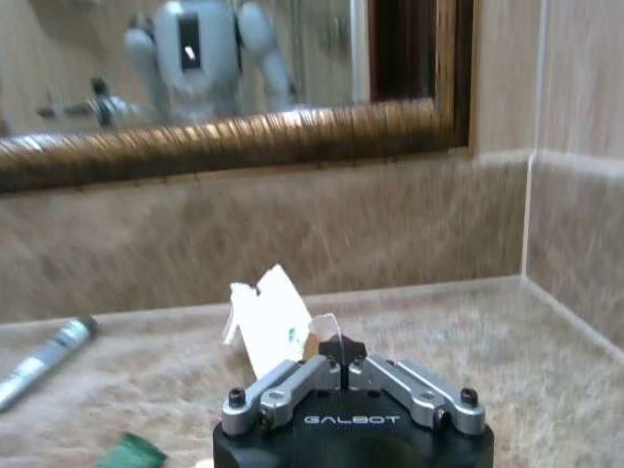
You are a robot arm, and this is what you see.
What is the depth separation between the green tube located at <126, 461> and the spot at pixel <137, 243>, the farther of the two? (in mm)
about 200 millimeters
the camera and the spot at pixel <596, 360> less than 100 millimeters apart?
no
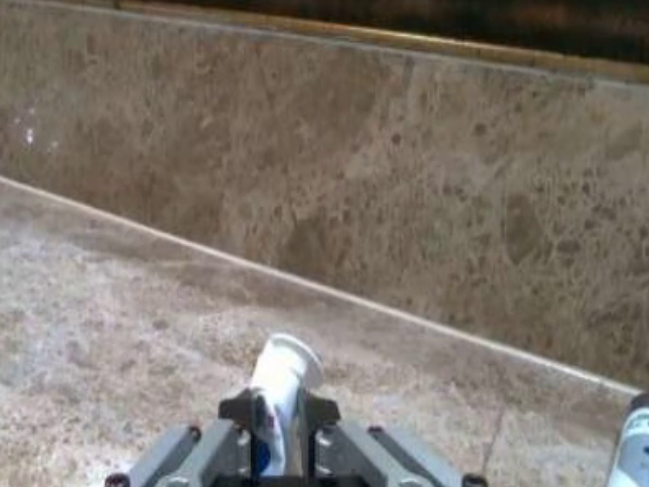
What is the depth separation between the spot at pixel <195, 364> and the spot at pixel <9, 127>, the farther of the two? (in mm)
about 150 millimeters
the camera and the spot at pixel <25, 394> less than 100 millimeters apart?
no
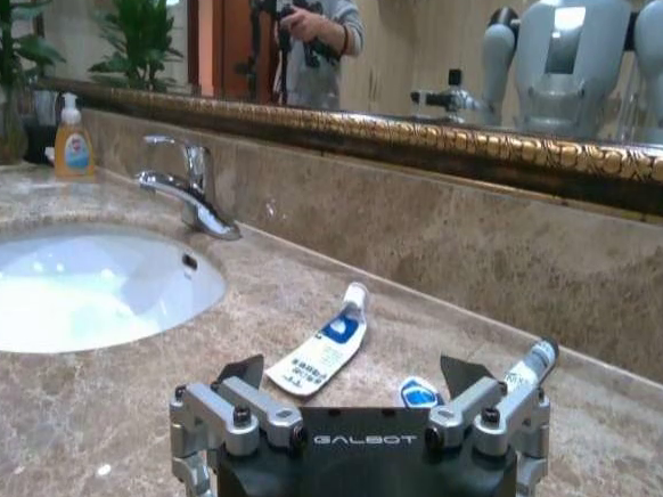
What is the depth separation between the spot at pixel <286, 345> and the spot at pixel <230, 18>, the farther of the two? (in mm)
about 1787 millimeters
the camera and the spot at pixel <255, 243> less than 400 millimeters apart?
no
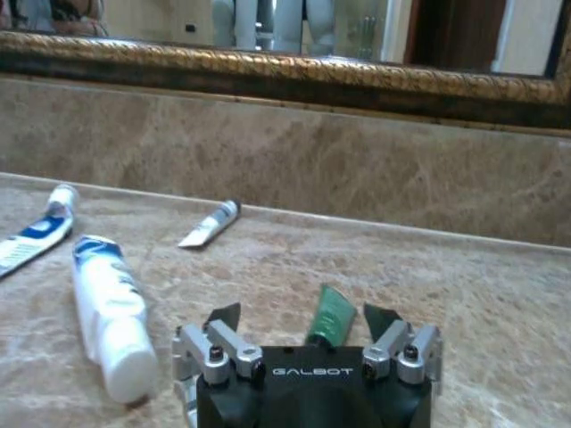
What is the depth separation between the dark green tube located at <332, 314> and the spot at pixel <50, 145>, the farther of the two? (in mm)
about 259 millimeters
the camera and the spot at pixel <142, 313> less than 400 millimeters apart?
yes
